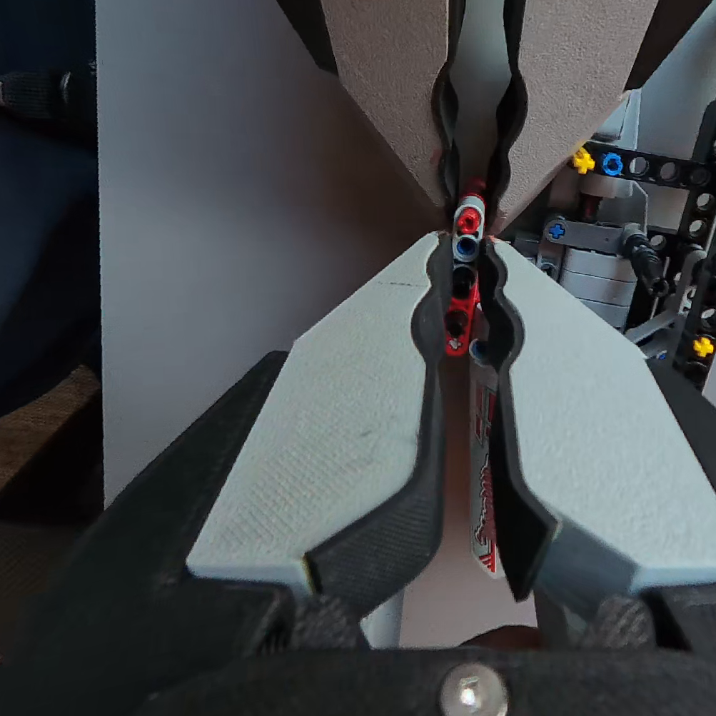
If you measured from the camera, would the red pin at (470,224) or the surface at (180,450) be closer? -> surface at (180,450)
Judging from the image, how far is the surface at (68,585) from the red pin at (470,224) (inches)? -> 4.1
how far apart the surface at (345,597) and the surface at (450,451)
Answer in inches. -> 6.3
